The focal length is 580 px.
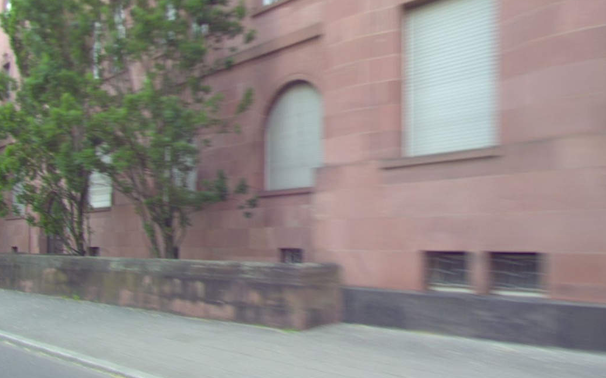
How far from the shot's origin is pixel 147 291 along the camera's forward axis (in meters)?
11.7

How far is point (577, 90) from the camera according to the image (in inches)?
265

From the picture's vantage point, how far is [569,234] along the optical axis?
21.8ft

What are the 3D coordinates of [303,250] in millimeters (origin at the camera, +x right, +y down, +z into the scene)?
(24, 1356, 13036)

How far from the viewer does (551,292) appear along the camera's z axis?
702cm

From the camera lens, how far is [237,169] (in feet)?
48.5

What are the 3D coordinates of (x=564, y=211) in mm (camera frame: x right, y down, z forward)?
(3058, 252, 6674)

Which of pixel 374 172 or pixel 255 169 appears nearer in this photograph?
pixel 374 172

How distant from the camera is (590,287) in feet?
21.0

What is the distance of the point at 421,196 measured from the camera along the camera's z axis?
8197 millimetres

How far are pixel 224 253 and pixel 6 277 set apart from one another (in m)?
7.55

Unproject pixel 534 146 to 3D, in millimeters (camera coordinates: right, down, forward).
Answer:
(2802, -499, 7001)

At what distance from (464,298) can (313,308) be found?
7.49ft

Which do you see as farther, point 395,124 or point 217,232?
point 217,232

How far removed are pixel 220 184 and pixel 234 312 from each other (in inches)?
155

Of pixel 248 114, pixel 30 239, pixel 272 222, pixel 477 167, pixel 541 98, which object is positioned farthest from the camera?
pixel 30 239

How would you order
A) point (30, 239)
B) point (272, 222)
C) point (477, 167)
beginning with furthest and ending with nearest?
1. point (30, 239)
2. point (272, 222)
3. point (477, 167)

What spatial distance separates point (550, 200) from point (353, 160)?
10.6 ft

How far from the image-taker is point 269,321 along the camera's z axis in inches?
351

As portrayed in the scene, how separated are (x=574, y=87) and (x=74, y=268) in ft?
39.0

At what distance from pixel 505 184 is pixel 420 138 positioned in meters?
1.82

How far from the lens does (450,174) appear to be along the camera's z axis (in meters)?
7.84

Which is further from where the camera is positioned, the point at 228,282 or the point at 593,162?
the point at 228,282
